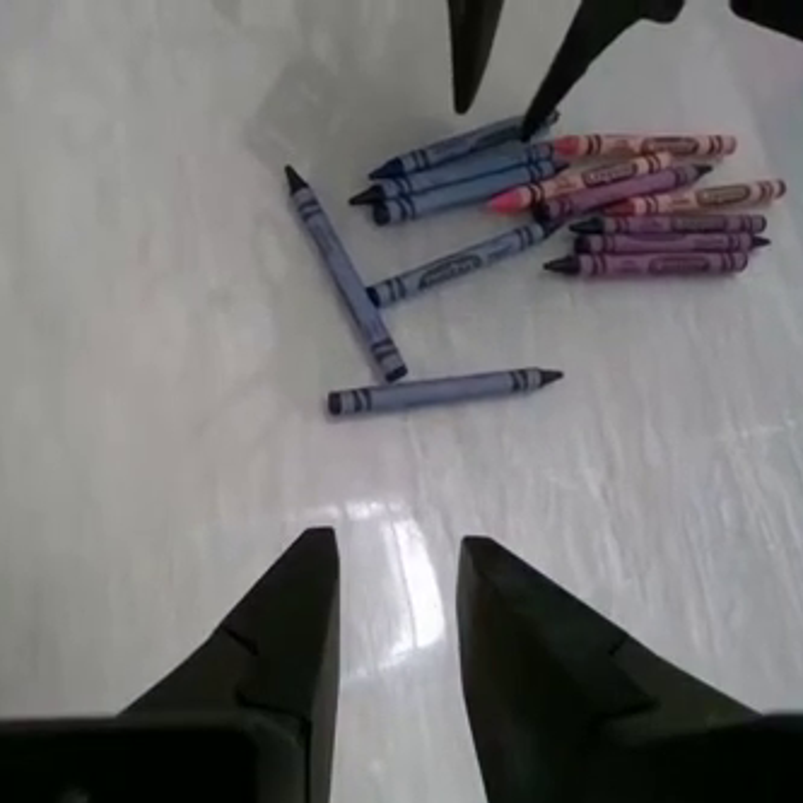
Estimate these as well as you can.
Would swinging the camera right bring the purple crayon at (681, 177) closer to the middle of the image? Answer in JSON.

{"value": "yes"}

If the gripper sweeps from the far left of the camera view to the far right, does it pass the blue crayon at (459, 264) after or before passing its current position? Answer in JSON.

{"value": "after"}

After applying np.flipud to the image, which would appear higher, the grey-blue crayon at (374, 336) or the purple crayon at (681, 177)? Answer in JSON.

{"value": "the grey-blue crayon"}

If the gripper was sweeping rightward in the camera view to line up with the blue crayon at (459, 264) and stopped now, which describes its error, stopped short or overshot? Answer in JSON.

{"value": "stopped short"}

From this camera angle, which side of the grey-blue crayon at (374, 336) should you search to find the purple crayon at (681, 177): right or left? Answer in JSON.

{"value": "right"}

